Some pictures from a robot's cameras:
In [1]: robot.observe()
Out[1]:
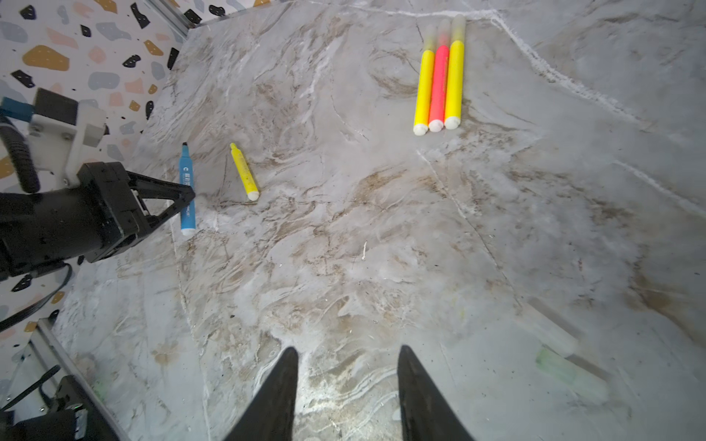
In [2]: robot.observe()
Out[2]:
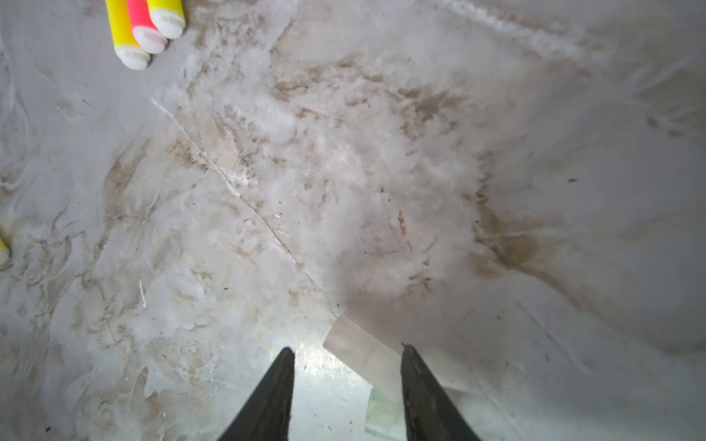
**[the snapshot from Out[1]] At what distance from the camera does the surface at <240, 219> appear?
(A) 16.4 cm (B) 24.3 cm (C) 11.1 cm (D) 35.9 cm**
D

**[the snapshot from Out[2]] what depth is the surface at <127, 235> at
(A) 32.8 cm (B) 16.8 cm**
B

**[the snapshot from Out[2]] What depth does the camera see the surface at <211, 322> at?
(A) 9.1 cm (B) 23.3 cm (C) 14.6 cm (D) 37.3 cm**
C

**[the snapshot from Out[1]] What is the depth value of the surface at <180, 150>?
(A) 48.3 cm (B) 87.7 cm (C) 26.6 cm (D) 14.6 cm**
A

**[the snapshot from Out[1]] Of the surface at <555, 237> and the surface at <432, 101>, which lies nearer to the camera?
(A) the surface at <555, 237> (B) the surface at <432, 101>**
A

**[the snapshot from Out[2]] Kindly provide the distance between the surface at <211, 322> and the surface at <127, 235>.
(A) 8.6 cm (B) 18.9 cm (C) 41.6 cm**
A

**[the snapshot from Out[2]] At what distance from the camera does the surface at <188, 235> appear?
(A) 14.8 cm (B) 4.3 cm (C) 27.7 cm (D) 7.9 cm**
A

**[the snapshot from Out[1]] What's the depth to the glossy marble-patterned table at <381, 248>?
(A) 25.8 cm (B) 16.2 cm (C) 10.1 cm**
A

